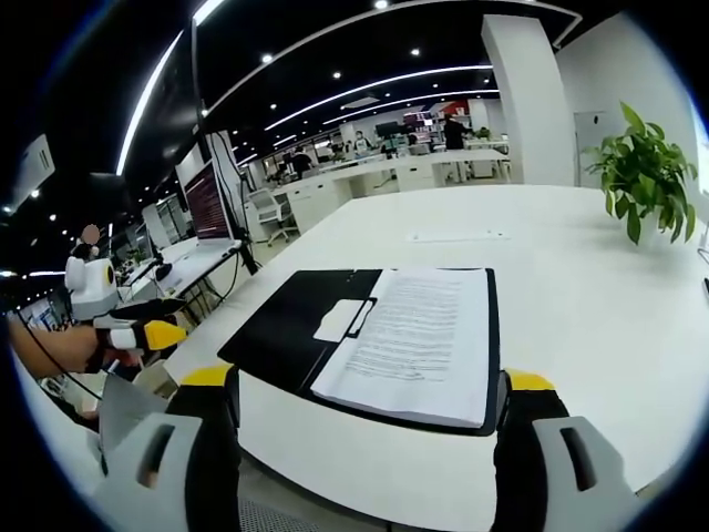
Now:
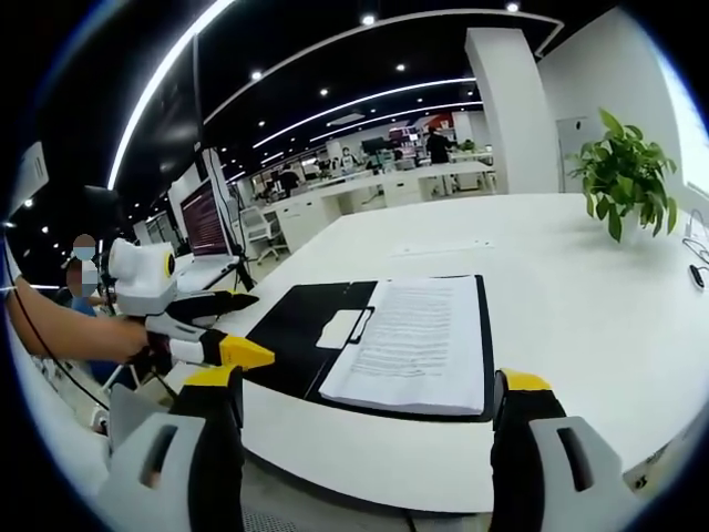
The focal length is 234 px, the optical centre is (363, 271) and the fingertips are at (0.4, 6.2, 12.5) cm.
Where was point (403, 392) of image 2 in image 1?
[400, 397]
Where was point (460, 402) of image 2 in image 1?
[460, 414]
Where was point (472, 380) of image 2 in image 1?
[475, 388]
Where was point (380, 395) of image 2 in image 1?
[375, 398]
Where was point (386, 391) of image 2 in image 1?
[381, 394]
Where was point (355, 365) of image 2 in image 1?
[350, 362]
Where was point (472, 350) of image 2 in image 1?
[477, 354]
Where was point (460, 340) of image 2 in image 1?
[465, 342]
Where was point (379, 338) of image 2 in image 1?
[379, 334]
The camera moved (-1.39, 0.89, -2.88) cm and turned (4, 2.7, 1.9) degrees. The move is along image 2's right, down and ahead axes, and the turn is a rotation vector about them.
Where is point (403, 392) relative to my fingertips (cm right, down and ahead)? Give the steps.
In image 1: (400, 397)
Lens distortion: large, but it has little effect on this depth
With the camera's turn undone = (400, 397) rotated by (-4, -2.7, -1.9) degrees = (395, 417)
Parallax in y = 417 - 392 = 25 px
Pixels from centre = 417 - 271 = 146 px
Depth = (focal length * move down - pixels from centre * move ahead) / parallax = (234 * 0.89 - 146 * (-2.88)) / 25 = (208.26 - (-420.48)) / 25 = 628.74 / 25 = 25.1 cm
Right of the camera ≈ 4.8 cm
Down from the camera ≈ 14.5 cm
From the fingertips = (right, down, depth) - fingertips = (4.8, 14.5, 25.1) - (0.4, 6.2, 12.5) = (4.4, 8.3, 12.6) cm
Between the fingers? no
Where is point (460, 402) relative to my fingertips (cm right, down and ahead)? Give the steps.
In image 1: (460, 414)
Lens distortion: too large to triangulate
Estimated depth ≈ 21.9 cm
Right of the camera ≈ 11.0 cm
Down from the camera ≈ 14.9 cm
From the fingertips = (right, down, depth) - fingertips = (11.0, 14.9, 21.9) - (0.4, 6.2, 12.5) = (10.6, 8.7, 9.4) cm
Between the fingers? no
